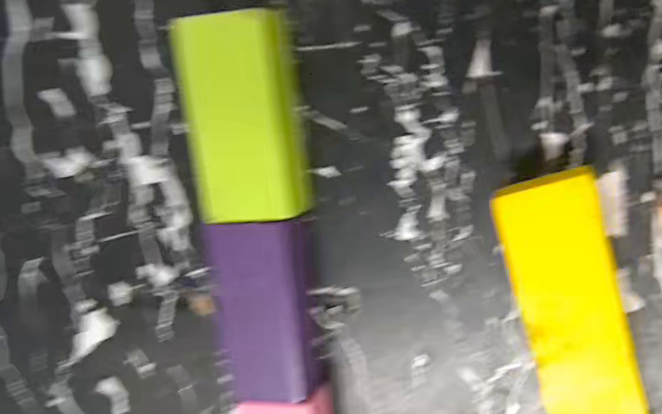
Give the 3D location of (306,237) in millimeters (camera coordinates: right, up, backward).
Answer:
(-6, -10, -208)

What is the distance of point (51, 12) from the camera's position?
23.1 centimetres

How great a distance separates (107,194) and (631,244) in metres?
0.19

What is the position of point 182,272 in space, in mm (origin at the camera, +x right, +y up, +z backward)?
(-51, -23, -234)

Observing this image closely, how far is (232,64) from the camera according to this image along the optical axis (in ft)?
0.62

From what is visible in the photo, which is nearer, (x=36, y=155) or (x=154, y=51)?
(x=154, y=51)

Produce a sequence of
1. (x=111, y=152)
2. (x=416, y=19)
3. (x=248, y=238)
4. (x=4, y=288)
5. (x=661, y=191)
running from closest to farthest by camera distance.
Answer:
(x=661, y=191) → (x=416, y=19) → (x=248, y=238) → (x=111, y=152) → (x=4, y=288)

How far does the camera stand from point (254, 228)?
19.9cm

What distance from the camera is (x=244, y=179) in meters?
0.20

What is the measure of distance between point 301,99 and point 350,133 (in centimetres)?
1.9

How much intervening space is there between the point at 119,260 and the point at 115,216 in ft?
0.05

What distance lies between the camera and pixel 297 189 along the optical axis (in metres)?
0.20

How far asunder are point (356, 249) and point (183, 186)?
6.6cm

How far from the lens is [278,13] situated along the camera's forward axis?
0.624 feet

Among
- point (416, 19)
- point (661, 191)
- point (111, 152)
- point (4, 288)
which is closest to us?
point (661, 191)

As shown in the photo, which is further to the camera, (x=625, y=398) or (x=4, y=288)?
(x=4, y=288)

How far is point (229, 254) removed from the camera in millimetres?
204

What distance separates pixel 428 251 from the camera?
0.626ft

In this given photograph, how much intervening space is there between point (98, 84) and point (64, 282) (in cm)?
7.6

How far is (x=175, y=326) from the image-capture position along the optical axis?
241 mm

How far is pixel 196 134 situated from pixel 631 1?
138mm

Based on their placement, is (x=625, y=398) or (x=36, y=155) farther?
(x=36, y=155)

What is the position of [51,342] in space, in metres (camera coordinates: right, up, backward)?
(-0.106, -0.051, -0.267)
